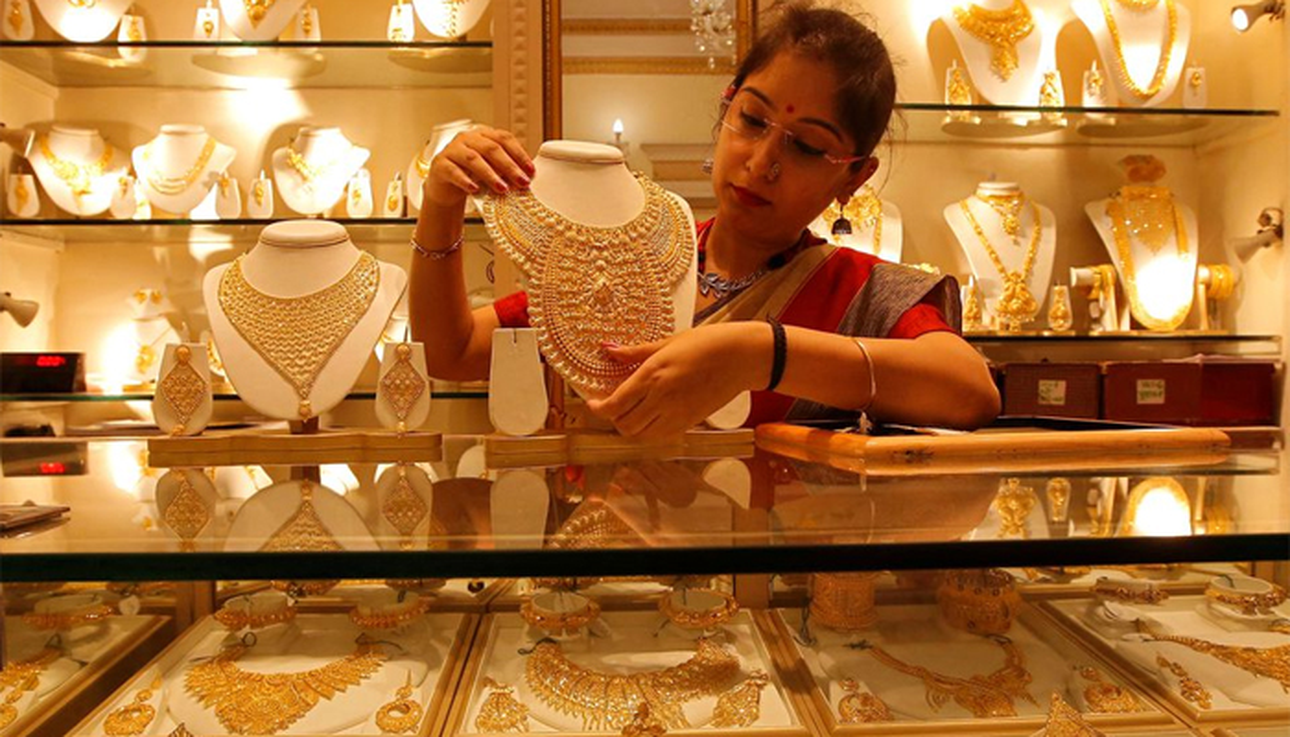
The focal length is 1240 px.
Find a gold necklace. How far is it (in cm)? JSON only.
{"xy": [594, 279], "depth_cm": 102.1}
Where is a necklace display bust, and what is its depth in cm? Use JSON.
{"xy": [299, 317], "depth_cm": 111.4}
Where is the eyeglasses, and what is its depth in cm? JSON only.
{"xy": [791, 139], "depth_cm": 114.3}
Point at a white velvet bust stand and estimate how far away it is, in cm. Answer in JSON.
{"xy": [299, 277], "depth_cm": 112.7}
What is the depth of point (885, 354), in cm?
102.7
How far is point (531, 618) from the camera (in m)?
0.817
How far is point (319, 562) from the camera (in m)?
0.636
